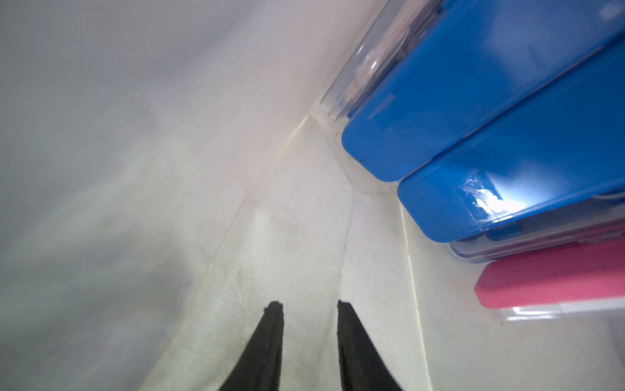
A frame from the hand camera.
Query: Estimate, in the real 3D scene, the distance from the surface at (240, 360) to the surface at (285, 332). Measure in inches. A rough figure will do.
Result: Best guess: 4 in.
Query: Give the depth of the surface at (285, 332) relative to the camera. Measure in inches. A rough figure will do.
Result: That's 6 in.
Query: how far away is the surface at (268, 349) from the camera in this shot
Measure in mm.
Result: Depth: 70 mm.
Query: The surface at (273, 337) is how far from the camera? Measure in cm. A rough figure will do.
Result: It's 8 cm away.
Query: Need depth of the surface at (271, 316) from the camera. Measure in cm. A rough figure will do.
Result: About 8 cm from the camera.
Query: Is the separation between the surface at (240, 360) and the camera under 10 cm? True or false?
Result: True
